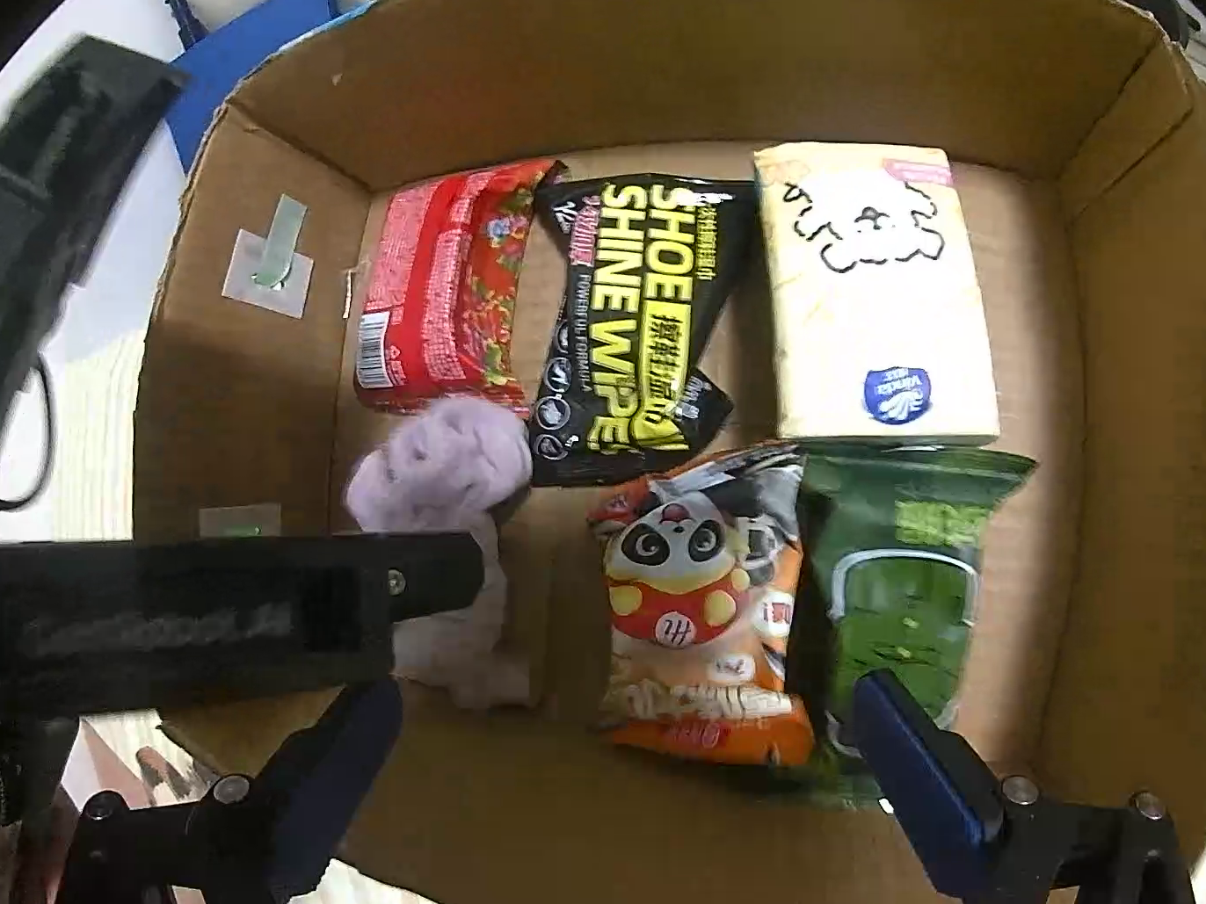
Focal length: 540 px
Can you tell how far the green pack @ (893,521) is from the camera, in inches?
Around 5.1 in
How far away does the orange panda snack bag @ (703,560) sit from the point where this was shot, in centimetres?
Around 15.1 cm
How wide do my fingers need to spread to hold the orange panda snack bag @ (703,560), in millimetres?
Around 53 mm
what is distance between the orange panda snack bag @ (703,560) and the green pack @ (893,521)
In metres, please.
Around 0.054 m
